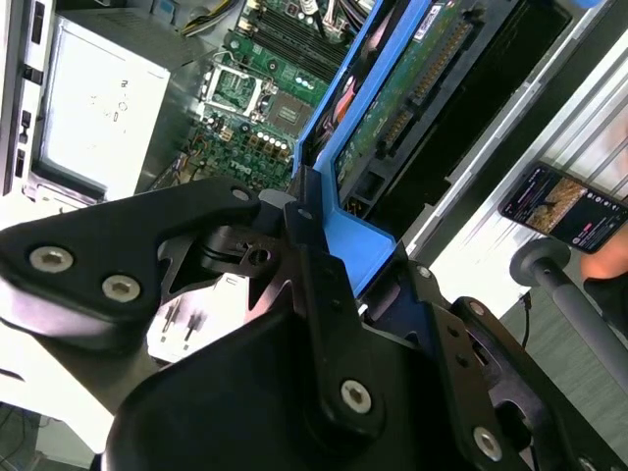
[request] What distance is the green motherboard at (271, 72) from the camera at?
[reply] 411 millimetres
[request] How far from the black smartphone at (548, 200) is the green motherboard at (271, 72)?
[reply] 372 millimetres
